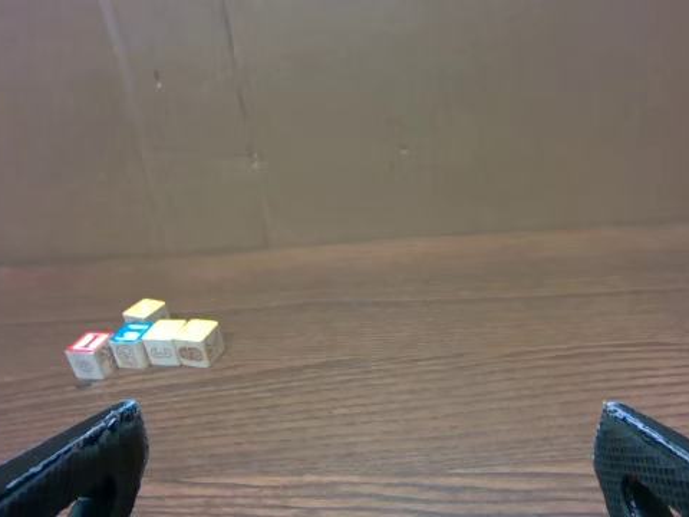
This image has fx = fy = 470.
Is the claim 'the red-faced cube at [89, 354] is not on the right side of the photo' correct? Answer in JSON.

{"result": "yes"}

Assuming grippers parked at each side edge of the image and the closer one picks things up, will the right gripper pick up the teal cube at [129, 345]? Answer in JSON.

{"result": "no"}

